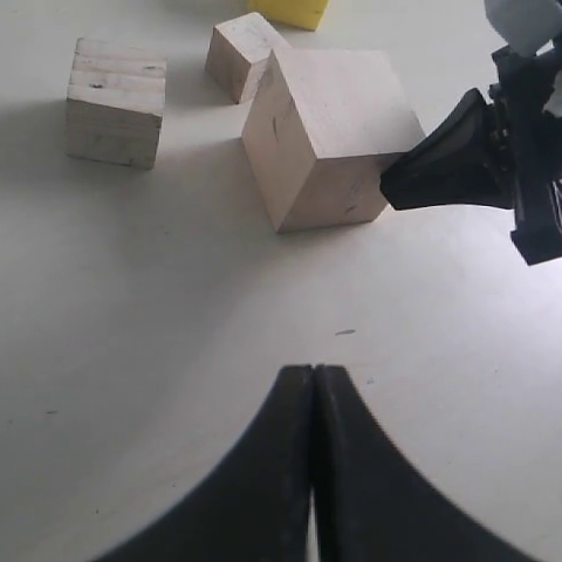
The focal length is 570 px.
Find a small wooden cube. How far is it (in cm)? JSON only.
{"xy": [116, 90], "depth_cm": 32.5}
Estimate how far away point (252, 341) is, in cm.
32.8
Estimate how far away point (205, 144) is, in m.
0.39
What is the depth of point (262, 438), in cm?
8.6
